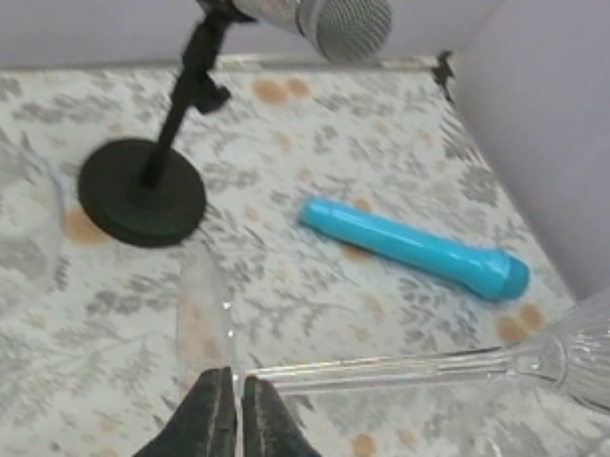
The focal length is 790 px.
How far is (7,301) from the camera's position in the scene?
574 mm

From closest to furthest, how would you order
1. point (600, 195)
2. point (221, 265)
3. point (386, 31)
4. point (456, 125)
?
point (386, 31), point (221, 265), point (600, 195), point (456, 125)

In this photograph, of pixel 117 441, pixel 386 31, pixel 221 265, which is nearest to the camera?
pixel 386 31

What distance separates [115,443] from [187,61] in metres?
0.283

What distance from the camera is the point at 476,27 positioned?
3.390ft

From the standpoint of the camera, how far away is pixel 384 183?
849 mm

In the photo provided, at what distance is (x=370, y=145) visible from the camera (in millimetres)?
878

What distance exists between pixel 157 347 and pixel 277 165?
258 millimetres

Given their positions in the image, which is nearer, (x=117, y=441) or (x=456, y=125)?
(x=117, y=441)

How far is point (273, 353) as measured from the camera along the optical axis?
25.67 inches

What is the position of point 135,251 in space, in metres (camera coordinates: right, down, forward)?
(-0.143, 0.020, 0.654)

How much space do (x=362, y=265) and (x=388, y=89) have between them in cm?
28.3

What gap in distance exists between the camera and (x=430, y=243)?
2.526ft

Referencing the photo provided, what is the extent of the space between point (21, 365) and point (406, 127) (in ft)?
1.763

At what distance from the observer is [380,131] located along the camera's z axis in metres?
0.900

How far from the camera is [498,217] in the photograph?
897 millimetres

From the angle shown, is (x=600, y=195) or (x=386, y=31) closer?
(x=386, y=31)

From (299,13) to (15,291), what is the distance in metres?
0.299

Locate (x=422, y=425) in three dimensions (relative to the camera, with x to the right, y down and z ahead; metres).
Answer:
(0.096, 0.163, 0.643)

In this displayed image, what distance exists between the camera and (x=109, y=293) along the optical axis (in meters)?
0.618

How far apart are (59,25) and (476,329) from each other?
19.25 inches

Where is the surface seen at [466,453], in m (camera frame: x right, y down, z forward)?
(0.135, 0.189, 0.654)

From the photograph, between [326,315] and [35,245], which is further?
[326,315]
